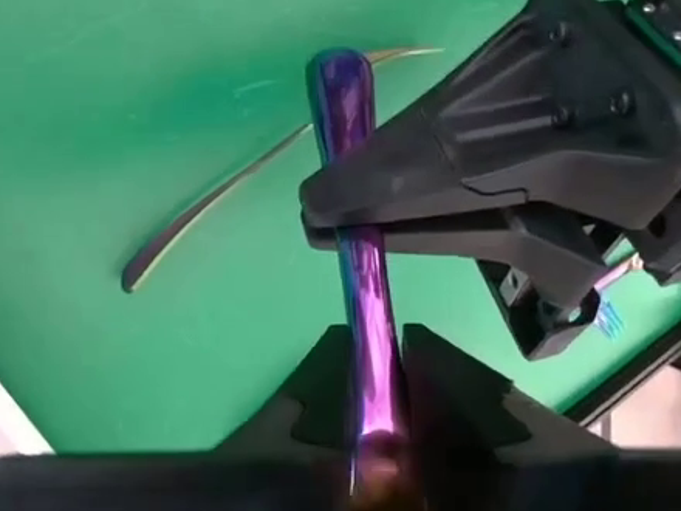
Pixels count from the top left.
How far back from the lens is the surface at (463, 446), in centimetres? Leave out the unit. 6.4
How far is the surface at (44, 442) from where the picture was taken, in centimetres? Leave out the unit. 23.2
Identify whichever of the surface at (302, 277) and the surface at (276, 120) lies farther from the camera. surface at (302, 277)
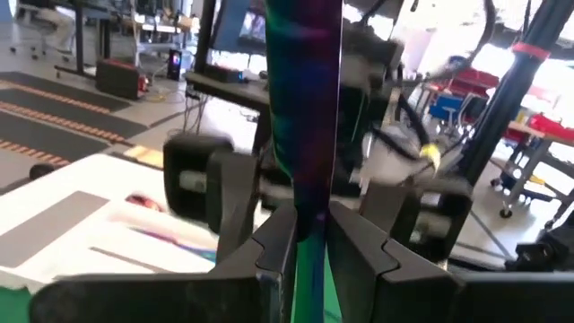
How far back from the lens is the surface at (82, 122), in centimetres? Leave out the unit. 273.7
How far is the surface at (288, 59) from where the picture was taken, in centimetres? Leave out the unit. 7.4
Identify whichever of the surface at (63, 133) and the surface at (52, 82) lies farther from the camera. surface at (52, 82)
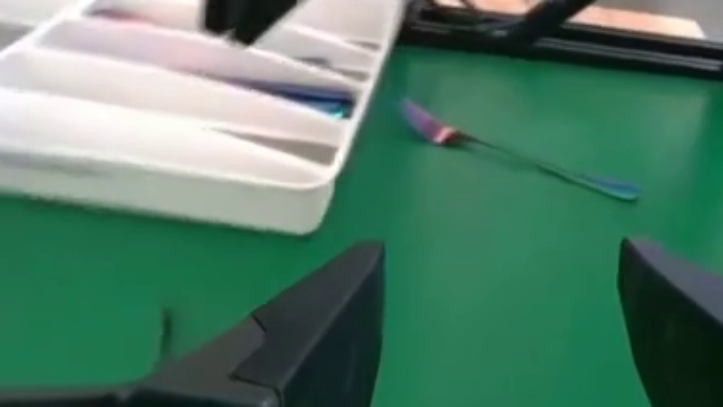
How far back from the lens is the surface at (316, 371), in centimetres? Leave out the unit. 7.0
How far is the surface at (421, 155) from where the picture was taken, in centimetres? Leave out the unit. 45.3
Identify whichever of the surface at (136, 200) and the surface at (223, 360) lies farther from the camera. surface at (136, 200)
